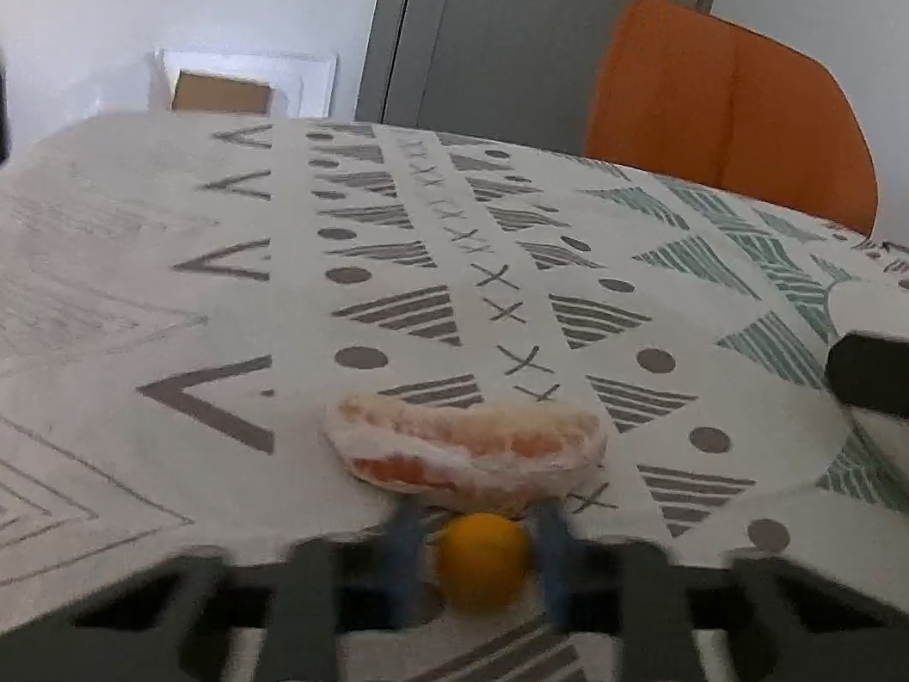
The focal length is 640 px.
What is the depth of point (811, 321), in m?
0.348
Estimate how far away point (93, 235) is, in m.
0.251
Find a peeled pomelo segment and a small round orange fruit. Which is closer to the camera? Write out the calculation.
Peeled pomelo segment: at (467, 449), depth ≈ 17.7 cm
Small round orange fruit: at (482, 558), depth ≈ 13.0 cm
Comparison: 13.0 < 17.7
Answer: small round orange fruit
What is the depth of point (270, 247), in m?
0.269
